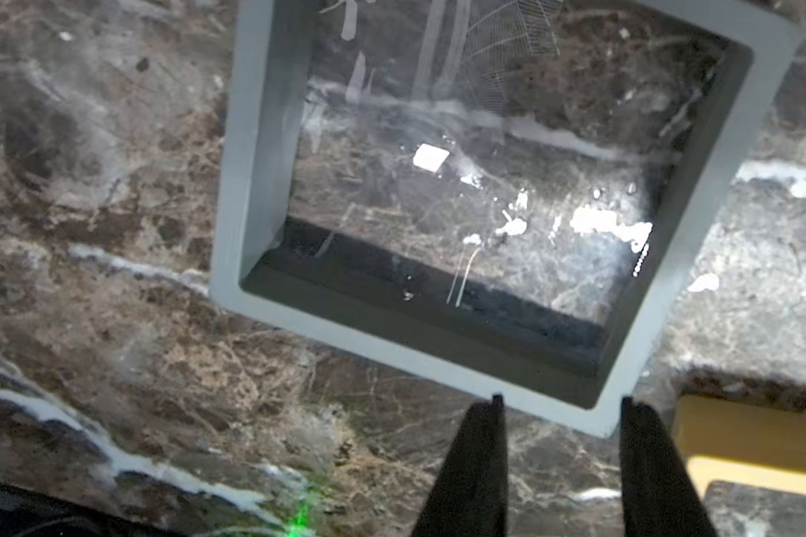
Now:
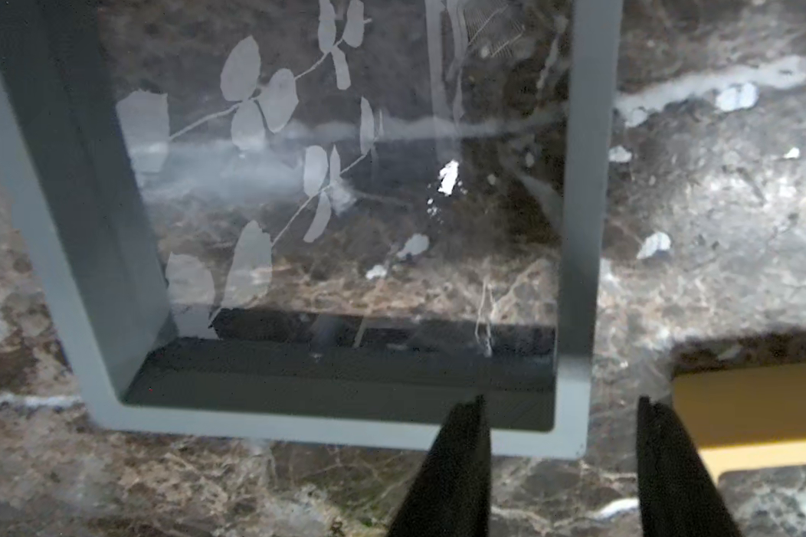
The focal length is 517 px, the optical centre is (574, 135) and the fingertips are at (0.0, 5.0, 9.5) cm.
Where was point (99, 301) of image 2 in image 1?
[256, 199]
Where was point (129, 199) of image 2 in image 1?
[295, 121]
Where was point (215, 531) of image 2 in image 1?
[233, 423]
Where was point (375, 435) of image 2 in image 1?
[445, 374]
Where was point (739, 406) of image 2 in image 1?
[733, 431]
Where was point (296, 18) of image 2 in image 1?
[491, 24]
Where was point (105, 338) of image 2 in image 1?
[249, 231]
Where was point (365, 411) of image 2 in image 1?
[438, 352]
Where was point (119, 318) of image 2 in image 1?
[261, 217]
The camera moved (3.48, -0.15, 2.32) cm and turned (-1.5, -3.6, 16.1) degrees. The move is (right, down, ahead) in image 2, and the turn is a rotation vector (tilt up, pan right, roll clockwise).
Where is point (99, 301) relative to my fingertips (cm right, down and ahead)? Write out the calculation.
Same point in image 1: (256, 199)
Lens distortion: small
Corrected for the turn = (256, 199) rotated by (1.5, 3.6, -16.1) degrees = (327, 261)
Disparity in x = 327 - 99 = 228 px
Pixels from centre = 327 - 574 = -247 px
Depth = (focal length * move right - pixels from centre * move ahead) / disparity = (517 * 3.48 - (-247) * 2.32) / 228 = (1799.16 - (-573.04)) / 228 = 2372.2 / 228 = 10.4 cm
Right of the camera = (x - centre x) * depth / focal length = (99 - 574) * 10.4 / 517 = -9.6 cm
Down from the camera = (y - centre y) * depth / focal length = (301 - 135) * 10.4 / 517 = 3.3 cm
Offset = (right, down, depth) - fingertips = (-9.6, 3.3, 10.4) - (0.0, 5.0, 9.5) = (-9.6, -1.7, 0.9) cm
Between the fingers? no
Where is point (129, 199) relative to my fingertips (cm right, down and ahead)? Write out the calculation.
Same point in image 1: (295, 121)
Lens distortion: small
Corrected for the turn = (295, 121) rotated by (1.5, 3.6, -16.1) degrees = (340, 179)
Disparity in x = 340 - 129 = 211 px
Pixels from centre = 340 - 574 = -234 px
Depth = (focal length * move right - pixels from centre * move ahead) / disparity = (517 * 3.48 - (-234) * 2.32) / 211 = (1799.16 - (-542.88)) / 211 = 2342.04 / 211 = 11.1 cm
Right of the camera = (x - centre x) * depth / focal length = (129 - 574) * 11.1 / 517 = -9.6 cm
Down from the camera = (y - centre y) * depth / focal length = (199 - 135) * 11.1 / 517 = 1.4 cm
Offset = (right, down, depth) - fingertips = (-9.6, 1.4, 11.1) - (0.0, 5.0, 9.5) = (-9.6, -3.6, 1.6) cm
Between the fingers? no
